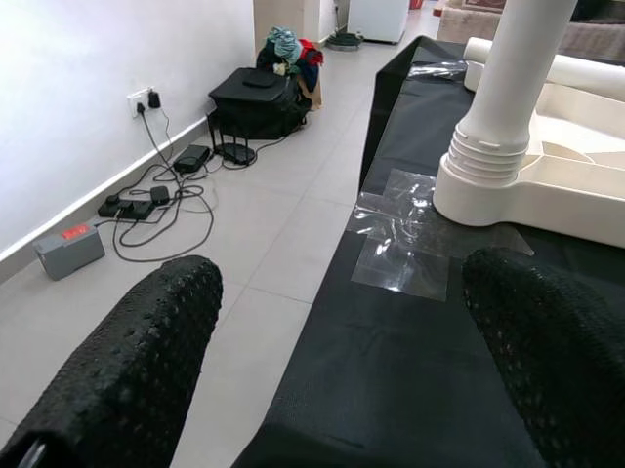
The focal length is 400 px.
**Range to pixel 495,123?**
around 0.256 m

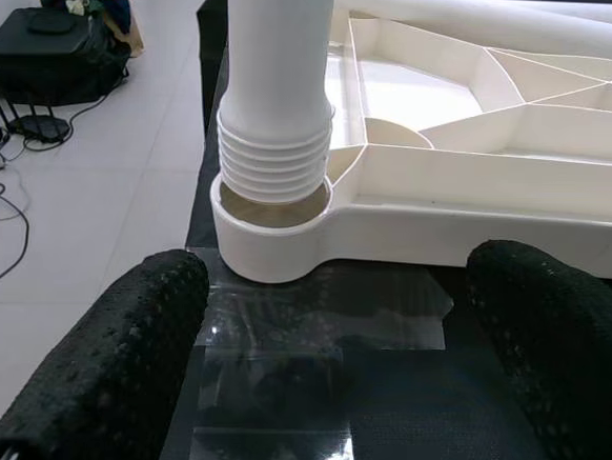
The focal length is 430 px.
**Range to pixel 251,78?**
around 0.148 m

